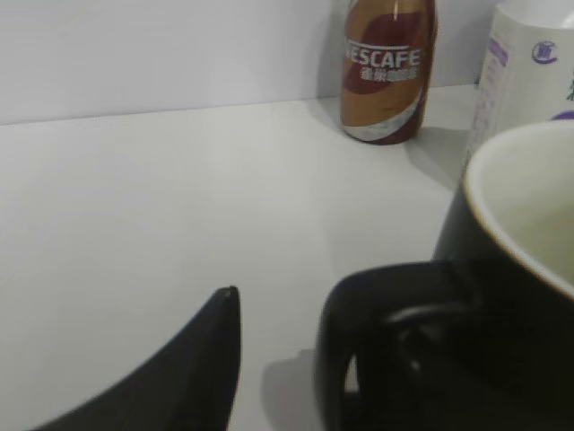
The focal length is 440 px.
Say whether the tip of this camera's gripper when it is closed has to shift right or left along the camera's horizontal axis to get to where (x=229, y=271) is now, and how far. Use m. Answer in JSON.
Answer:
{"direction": "left", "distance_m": 0.029}

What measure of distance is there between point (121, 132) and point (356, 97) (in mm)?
167

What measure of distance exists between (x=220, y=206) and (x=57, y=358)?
10.6 cm

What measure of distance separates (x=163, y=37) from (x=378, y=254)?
0.22 meters

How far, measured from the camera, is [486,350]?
0.303 feet

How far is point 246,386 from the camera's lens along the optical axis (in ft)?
0.50

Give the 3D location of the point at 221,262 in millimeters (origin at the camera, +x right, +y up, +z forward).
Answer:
(-31, -29, 205)

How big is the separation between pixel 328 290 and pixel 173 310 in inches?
2.56

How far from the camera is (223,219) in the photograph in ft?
0.76

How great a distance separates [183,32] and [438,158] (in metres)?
0.20

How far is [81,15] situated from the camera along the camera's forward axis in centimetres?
30.1

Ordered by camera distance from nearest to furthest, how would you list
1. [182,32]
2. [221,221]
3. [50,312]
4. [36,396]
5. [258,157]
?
[36,396] → [50,312] → [221,221] → [258,157] → [182,32]

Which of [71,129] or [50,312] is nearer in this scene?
[50,312]

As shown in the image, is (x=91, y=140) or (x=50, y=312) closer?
(x=50, y=312)

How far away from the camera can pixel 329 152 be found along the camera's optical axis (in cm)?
28.8

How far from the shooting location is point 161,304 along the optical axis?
0.607 ft

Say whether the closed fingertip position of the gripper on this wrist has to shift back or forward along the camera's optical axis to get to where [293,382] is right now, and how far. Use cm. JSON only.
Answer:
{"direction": "forward", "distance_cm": 3.4}

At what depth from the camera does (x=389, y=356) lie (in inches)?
3.38

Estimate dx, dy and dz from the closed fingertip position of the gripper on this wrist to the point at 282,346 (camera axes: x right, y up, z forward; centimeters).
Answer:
(-0.4, -1.9, 4.6)

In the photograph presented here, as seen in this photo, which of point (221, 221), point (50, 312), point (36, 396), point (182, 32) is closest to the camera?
point (36, 396)

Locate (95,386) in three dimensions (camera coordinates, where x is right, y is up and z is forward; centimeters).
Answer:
(-6.7, -6.5, 15.4)

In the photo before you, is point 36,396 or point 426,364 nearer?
point 426,364

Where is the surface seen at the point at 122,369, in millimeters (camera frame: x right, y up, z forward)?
(-59, -61, 160)

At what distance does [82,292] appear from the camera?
19.1 centimetres

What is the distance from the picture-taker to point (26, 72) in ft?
1.04

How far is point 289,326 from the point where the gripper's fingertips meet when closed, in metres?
0.06

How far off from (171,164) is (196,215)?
0.191ft
